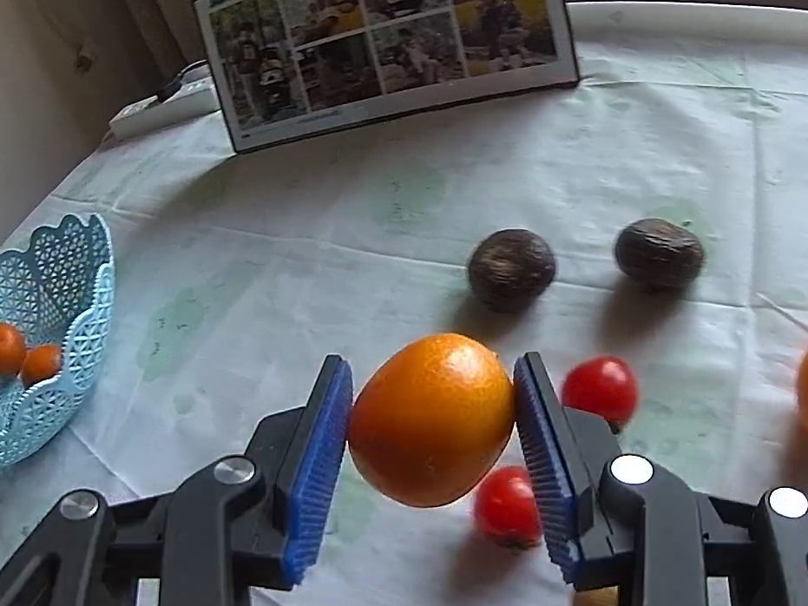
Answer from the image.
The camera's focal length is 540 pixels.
Query: Calculate the distance from the large orange seen at (431, 419) to the photo board seen at (389, 43). Roughly is fine. Say it as you would aloud.
Result: Thirteen inches
Query: Compute the depth of the large orange in camera coordinates. Roughly is fine. Say it as you would aloud.
Result: Four inches
Query: Would the large orange make it through a 0.61 inches-wide passage? (yes/no)
Result: No
